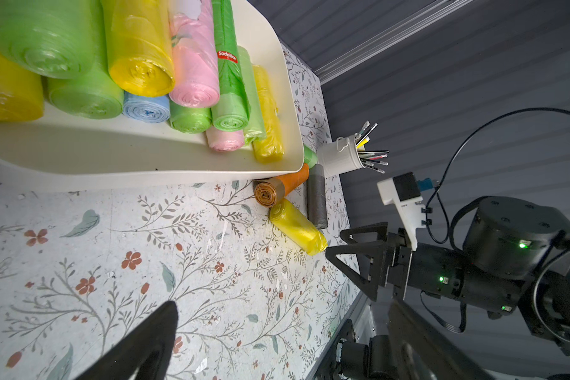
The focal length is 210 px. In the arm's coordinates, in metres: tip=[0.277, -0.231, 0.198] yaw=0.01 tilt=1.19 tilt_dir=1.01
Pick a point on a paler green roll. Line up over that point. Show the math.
Paler green roll: pixel (88, 95)
Spot straight below the gripper: (121, 302)
Offset right in the picture ≈ -0.077 m
Offset up in the picture ≈ 0.141 m
Picture right, in the arm's axes = (cos(yaw), sin(yaw)) = (cos(0.01), sin(0.01)) = (1.000, 0.010)
Picture up, in the arm's axes = (-sin(yaw), cos(yaw)) = (-0.010, 1.000)
Move = offset right * picture right + offset up * picture up = -0.077 * (1.000, 0.010) + 0.141 * (-0.010, 1.000) = (-0.078, 0.140) m
New position = tip + move = (0.277, -0.231) + (-0.078, 0.140) = (0.199, -0.091) m
Length of the move = sqrt((-0.078)^2 + 0.140^2) = 0.160 m
Lined up before moving (within 0.02 m)? 0.160 >= 0.02, so no
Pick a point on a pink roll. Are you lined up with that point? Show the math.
Pink roll: pixel (223, 141)
Spot straight below the gripper: (121, 302)
Offset right in the picture ≈ 0.057 m
Offset up in the picture ≈ 0.180 m
Picture right, in the arm's axes = (cos(yaw), sin(yaw)) = (cos(0.01), sin(0.01)) = (1.000, 0.010)
Picture up, in the arm's axes = (-sin(yaw), cos(yaw)) = (-0.010, 1.000)
Move = offset right * picture right + offset up * picture up = 0.057 * (1.000, 0.010) + 0.180 * (-0.010, 1.000) = (0.055, 0.181) m
New position = tip + move = (0.277, -0.231) + (0.055, 0.181) = (0.332, -0.050) m
Length of the move = sqrt(0.055^2 + 0.181^2) = 0.189 m
Lined up (within 0.02 m)? 0.189 >= 0.02, so no
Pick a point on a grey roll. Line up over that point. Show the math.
Grey roll: pixel (316, 181)
Spot straight below the gripper: (121, 302)
Offset right in the picture ≈ 0.332 m
Offset up in the picture ≈ 0.236 m
Picture right, in the arm's axes = (cos(yaw), sin(yaw)) = (cos(0.01), sin(0.01)) = (1.000, 0.010)
Picture up, in the arm's axes = (-sin(yaw), cos(yaw)) = (-0.010, 1.000)
Move = offset right * picture right + offset up * picture up = 0.332 * (1.000, 0.010) + 0.236 * (-0.010, 1.000) = (0.330, 0.239) m
New position = tip + move = (0.277, -0.231) + (0.330, 0.239) = (0.607, 0.008) m
Length of the move = sqrt(0.330^2 + 0.239^2) = 0.407 m
Lined up before moving (within 0.02 m)? 0.407 >= 0.02, so no
